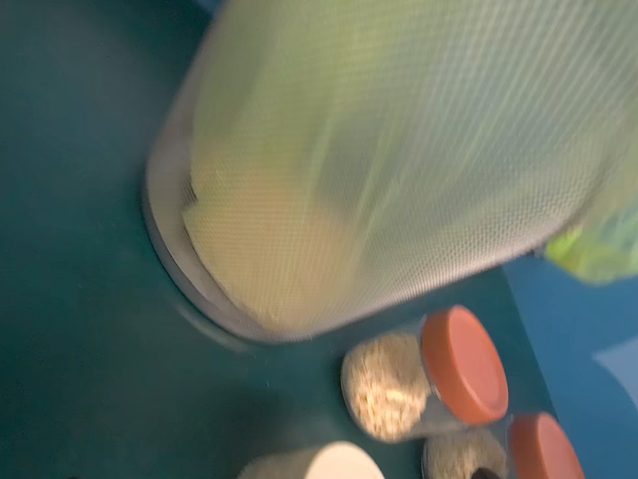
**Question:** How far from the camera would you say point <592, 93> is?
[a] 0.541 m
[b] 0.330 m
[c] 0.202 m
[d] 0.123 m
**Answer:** [d]

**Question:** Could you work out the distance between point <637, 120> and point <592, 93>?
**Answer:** 0.015 m

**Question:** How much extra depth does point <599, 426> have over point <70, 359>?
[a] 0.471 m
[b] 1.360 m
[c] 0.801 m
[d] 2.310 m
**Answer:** [a]

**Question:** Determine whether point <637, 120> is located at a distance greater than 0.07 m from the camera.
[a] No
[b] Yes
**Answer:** [b]

